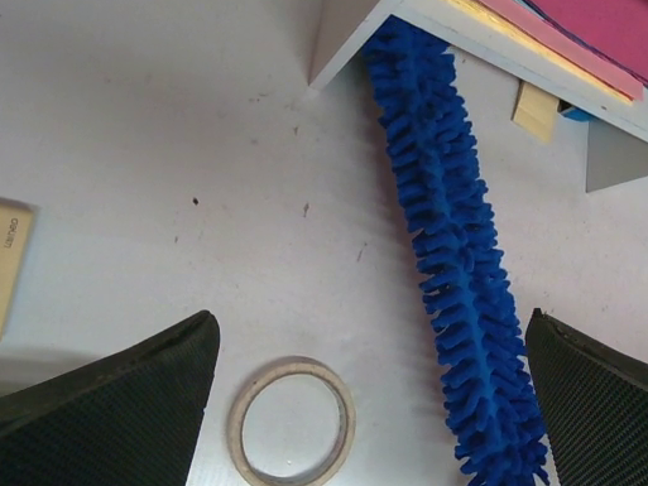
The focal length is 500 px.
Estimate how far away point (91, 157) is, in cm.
31.9
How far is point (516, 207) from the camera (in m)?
0.49
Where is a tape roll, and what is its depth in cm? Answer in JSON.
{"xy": [305, 484], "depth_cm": 35.1}
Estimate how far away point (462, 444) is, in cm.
34.5
